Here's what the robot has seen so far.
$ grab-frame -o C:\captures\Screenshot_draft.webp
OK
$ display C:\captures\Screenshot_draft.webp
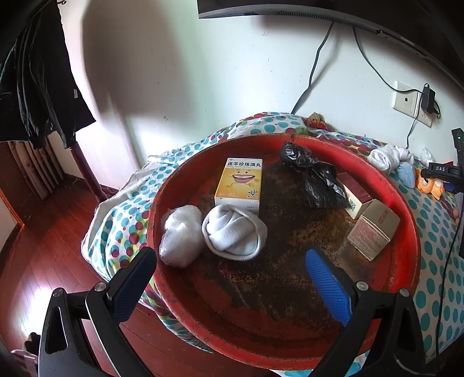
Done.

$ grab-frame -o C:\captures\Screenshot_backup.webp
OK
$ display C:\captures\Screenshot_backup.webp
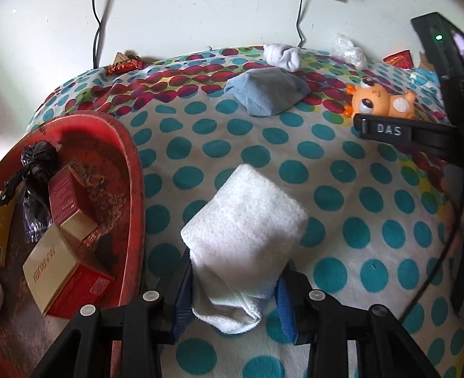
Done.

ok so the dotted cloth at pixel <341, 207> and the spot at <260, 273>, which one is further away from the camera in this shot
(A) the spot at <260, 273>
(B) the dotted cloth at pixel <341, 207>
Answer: B
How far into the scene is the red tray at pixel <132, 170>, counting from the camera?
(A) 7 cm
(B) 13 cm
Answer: B
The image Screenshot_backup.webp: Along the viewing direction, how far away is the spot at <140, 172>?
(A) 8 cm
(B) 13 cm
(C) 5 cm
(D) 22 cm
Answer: B
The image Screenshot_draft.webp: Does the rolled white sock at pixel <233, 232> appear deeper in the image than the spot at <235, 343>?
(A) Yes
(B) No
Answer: A
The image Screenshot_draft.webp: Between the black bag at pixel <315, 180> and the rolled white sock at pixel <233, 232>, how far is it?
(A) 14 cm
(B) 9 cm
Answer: A
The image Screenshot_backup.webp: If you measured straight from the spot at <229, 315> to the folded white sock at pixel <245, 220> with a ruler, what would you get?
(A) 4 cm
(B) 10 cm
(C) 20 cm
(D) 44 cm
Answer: A
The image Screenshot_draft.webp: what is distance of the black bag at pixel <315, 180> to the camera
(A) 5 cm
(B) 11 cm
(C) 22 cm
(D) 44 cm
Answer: C
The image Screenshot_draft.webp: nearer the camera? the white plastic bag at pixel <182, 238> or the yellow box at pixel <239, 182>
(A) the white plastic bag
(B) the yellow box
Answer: A
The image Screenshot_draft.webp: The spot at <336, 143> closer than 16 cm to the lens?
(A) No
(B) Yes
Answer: A
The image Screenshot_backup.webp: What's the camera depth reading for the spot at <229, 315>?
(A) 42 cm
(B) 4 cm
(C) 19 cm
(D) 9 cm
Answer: D
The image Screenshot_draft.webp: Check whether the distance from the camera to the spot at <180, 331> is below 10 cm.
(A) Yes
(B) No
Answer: B
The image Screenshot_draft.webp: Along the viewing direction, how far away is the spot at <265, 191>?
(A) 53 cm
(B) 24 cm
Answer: B
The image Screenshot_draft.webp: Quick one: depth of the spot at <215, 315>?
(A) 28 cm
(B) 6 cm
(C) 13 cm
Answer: C
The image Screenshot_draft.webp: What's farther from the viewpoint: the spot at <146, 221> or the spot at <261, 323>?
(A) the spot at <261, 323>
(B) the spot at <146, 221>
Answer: B
